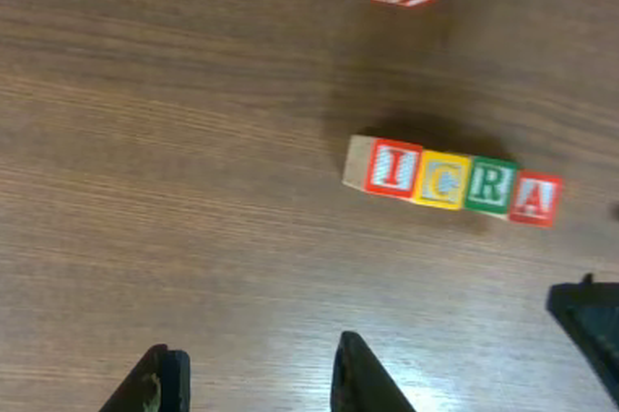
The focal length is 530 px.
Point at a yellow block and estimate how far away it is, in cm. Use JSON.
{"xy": [444, 174], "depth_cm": 29.0}
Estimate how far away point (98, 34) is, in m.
0.276
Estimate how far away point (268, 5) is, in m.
0.290
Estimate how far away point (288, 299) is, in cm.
31.7
